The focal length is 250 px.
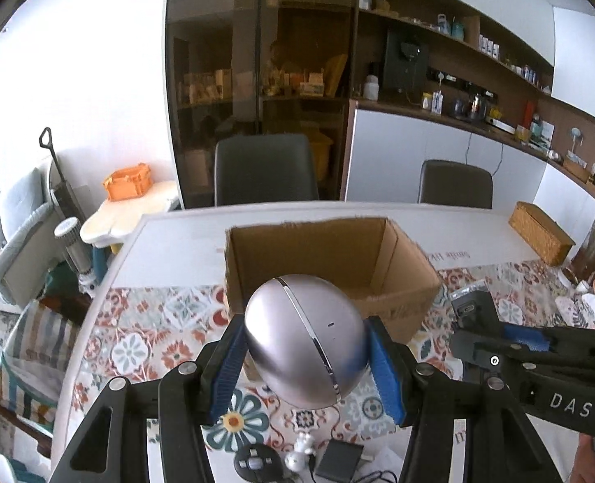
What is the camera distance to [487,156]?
1.065 meters

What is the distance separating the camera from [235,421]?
255mm

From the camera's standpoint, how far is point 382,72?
1147 mm

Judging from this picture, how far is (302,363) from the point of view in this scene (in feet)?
0.308

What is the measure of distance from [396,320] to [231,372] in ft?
0.749

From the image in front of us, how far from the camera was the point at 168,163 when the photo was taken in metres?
1.428

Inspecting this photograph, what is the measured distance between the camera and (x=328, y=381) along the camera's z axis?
0.304 ft

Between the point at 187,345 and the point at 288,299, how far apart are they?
1.046ft

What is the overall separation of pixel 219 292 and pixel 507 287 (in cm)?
64.0

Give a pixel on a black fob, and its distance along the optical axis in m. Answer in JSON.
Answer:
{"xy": [256, 464], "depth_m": 0.192}

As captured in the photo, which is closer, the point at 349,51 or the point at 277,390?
the point at 277,390

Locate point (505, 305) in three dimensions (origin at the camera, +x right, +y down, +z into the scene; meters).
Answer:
(0.453, 0.132, 0.398)

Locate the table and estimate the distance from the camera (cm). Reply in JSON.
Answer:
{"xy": [177, 224], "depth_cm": 61.4}

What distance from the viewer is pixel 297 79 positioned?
3.456 ft

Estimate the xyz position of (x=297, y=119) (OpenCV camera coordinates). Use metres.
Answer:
(-0.003, -0.608, 1.158)

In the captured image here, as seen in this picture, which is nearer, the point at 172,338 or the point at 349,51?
the point at 172,338

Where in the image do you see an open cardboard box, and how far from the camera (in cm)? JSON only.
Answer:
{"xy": [329, 265], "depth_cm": 38.8}

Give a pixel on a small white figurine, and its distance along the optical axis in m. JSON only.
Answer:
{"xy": [303, 456], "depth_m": 0.205}

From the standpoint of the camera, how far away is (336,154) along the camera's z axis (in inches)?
48.69

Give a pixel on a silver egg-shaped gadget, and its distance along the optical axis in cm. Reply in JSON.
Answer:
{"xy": [305, 339], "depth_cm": 9.7}

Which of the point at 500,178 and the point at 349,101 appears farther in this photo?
the point at 500,178

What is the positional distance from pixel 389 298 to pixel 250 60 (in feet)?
3.775
